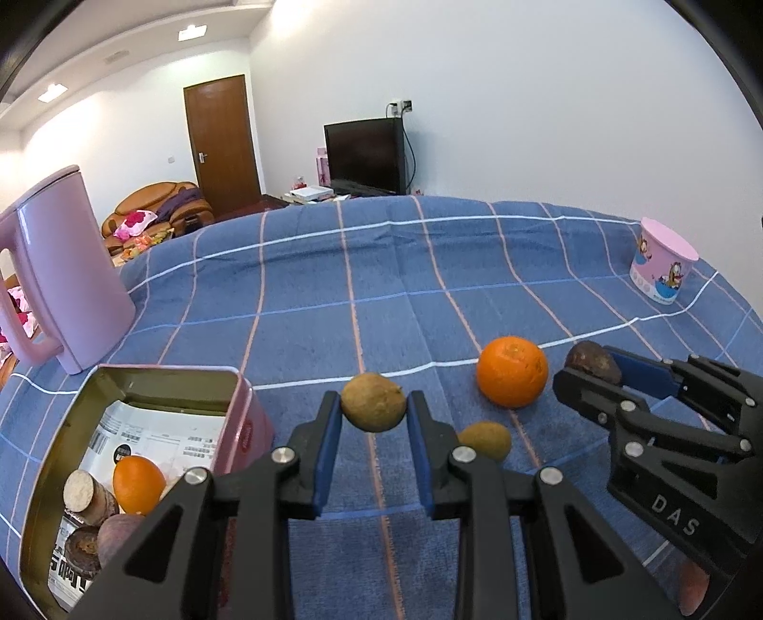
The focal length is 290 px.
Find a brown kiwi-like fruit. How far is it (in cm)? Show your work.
Location: (373, 402)
Edges: (343, 389), (403, 417)
Size in the image = √((403 - 343)² + (417 - 389)²) = 66 px
Actual size ≈ 2.7 cm
Depth = focal length · actual size / size in the image = 290 · 2.7 / 66 = 11.9 cm
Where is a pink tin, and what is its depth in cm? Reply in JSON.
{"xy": [143, 382], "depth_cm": 15.4}
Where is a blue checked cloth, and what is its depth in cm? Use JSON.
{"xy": [381, 286], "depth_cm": 27.7}
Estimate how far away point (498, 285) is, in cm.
27.6
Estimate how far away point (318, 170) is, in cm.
206.0
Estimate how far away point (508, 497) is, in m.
0.063
